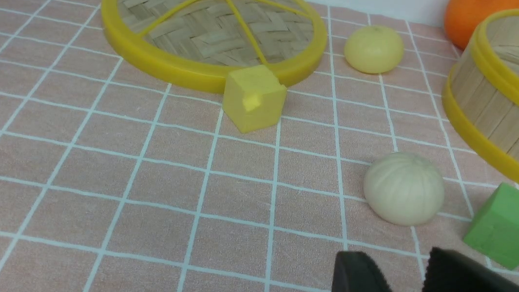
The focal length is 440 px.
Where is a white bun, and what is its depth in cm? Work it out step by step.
Position in the image: (404, 188)
Opposite edges: (403, 152), (403, 225)
Apparent size = 225 - 152 = 73 px
Real size ≈ 5.4 cm
Distance = focal length × real size / apparent size = 440 × 5.4 / 73 = 32.5 cm
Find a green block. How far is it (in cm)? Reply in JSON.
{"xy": [503, 226], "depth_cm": 29.8}
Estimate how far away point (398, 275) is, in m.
0.297
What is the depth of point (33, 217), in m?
0.272
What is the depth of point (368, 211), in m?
0.334
